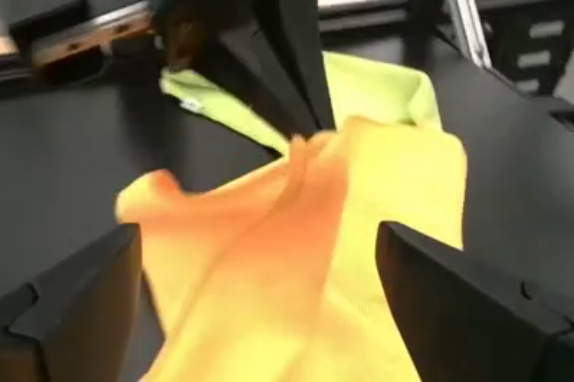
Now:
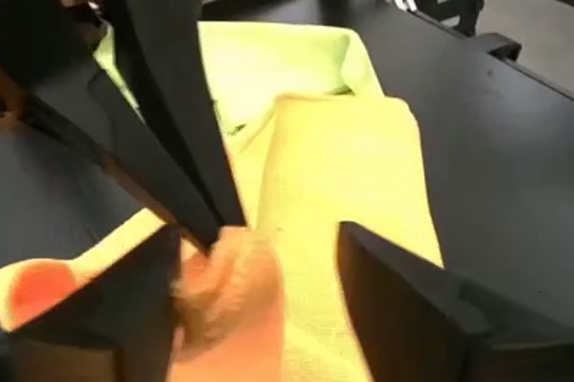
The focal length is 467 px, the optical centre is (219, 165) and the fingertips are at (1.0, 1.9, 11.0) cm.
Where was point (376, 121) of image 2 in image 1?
[429, 149]
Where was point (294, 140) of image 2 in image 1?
[358, 153]
